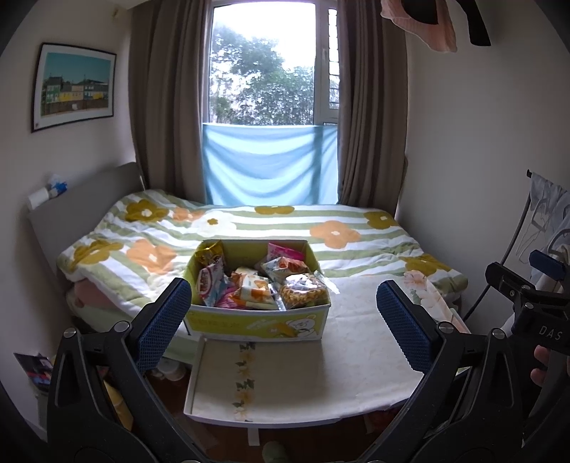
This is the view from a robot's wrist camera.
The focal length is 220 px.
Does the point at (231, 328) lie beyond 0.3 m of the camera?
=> yes
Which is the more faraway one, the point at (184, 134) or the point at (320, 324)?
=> Of the point at (184, 134) and the point at (320, 324), the one sitting further away is the point at (184, 134).
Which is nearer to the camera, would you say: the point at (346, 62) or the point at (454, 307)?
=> Between the point at (346, 62) and the point at (454, 307), the one that comes first in depth is the point at (454, 307).
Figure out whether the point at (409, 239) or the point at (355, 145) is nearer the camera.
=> Measured from the camera, the closer of the point at (355, 145) and the point at (409, 239) is the point at (409, 239).
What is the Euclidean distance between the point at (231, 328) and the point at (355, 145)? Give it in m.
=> Between the point at (231, 328) and the point at (355, 145), the distance is 1.468 m.
